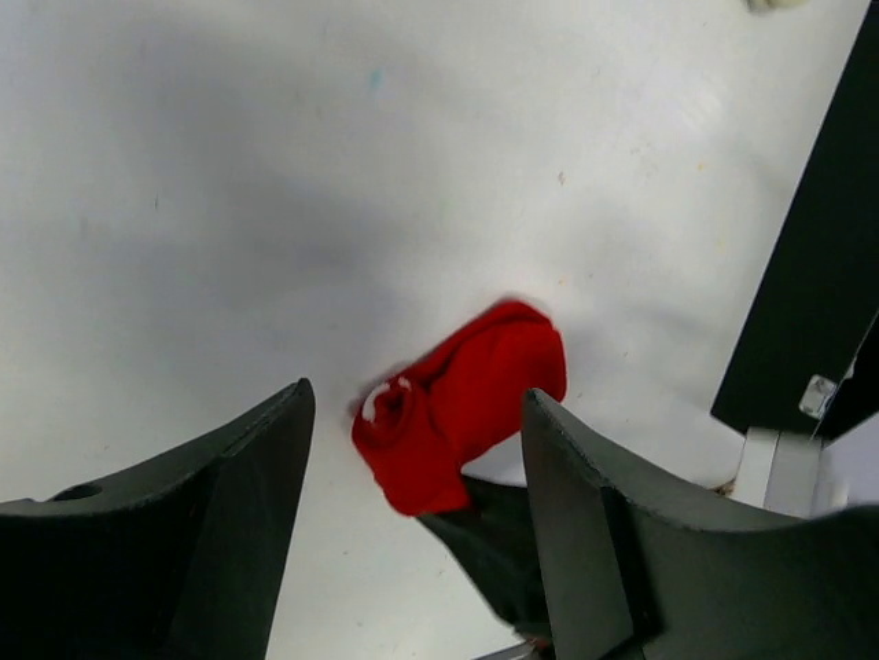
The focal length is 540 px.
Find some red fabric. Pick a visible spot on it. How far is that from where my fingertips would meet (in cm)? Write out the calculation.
Where the fingertips would meet: pixel (416, 397), depth ≈ 14.9 cm
Red fabric: pixel (449, 406), depth ≈ 25.5 cm
Forward = object depth - fingertip depth = 25.5 - 14.9 = 10.6 cm
Right of the fingertips ≈ 1.2 cm
Down from the fingertips ≈ 1.7 cm
Distance = √(forward² + right² + down²) = √(10.6² + 1.2² + 1.7²) = 10.8 cm
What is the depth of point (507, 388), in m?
0.273
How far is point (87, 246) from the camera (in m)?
0.156
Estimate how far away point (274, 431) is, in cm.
11.5
